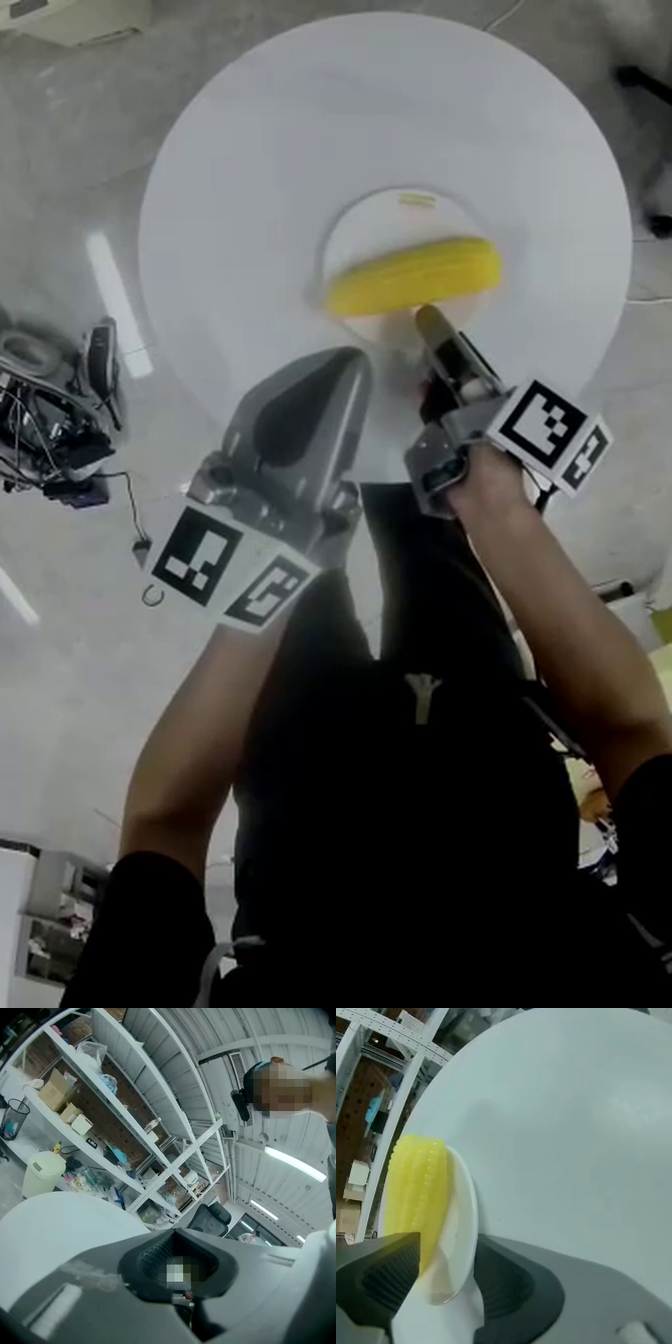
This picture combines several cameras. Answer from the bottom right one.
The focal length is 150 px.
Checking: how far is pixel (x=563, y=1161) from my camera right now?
Approximately 4 inches.

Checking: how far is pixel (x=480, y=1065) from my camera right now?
Approximately 6 inches.

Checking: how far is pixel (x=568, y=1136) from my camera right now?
Approximately 4 inches.

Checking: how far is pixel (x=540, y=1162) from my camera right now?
Approximately 4 inches.

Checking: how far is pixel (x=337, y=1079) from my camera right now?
Approximately 14 inches.

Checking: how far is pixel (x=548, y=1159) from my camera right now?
Approximately 4 inches.

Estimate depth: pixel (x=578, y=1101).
Approximately 4 inches.

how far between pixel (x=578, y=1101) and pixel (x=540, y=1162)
Approximately 2 inches.

